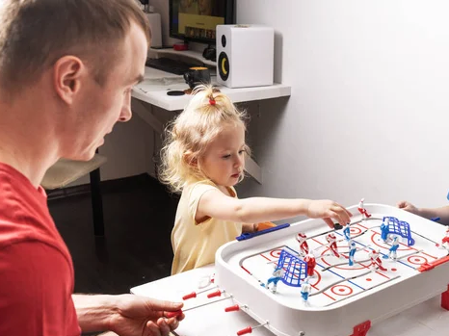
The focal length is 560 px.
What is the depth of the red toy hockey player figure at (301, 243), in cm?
118.5
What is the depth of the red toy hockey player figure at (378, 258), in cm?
111.5
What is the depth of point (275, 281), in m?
1.032
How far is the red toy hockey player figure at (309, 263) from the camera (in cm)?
107.7
